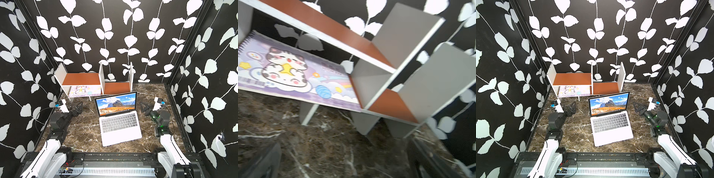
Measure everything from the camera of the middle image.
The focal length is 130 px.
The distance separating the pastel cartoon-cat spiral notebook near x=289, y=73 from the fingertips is 0.222 metres.
